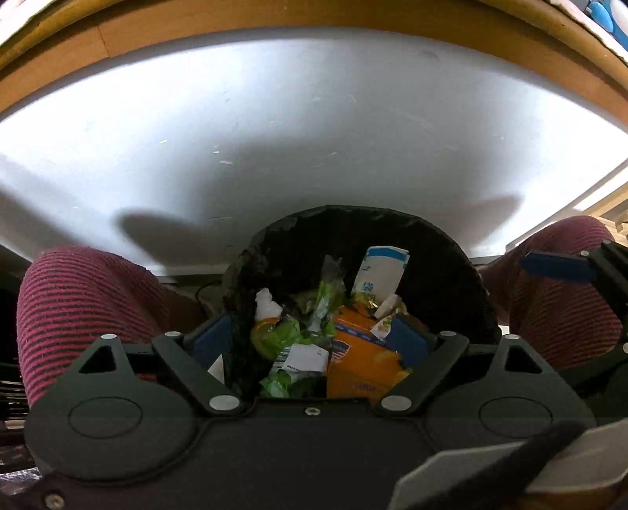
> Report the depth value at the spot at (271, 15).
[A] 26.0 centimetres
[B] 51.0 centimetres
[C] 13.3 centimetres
C
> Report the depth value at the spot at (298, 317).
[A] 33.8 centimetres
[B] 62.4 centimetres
A
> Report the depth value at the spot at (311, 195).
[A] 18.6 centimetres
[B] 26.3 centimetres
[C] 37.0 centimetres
C
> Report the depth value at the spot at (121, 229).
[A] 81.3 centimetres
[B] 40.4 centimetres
B
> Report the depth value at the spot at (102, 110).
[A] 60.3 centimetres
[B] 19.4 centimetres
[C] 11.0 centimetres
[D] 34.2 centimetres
B
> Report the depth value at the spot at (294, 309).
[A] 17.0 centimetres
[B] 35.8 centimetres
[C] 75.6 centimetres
B
